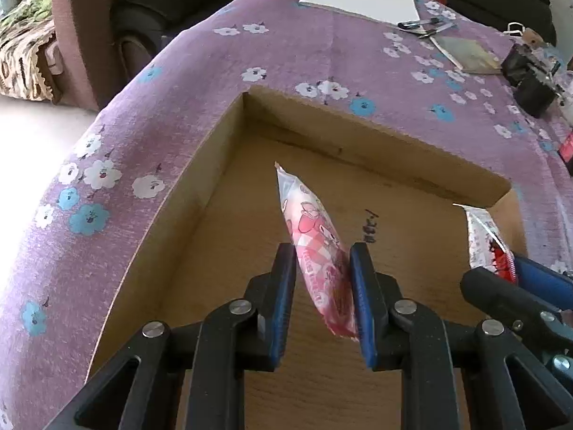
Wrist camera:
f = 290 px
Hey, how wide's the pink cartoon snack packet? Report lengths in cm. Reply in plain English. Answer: A grasp on the pink cartoon snack packet requires a jaw opening of about 1.8 centimetres.
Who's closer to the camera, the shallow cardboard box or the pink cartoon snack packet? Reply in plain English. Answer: For the shallow cardboard box versus the pink cartoon snack packet, closer to the camera is the pink cartoon snack packet.
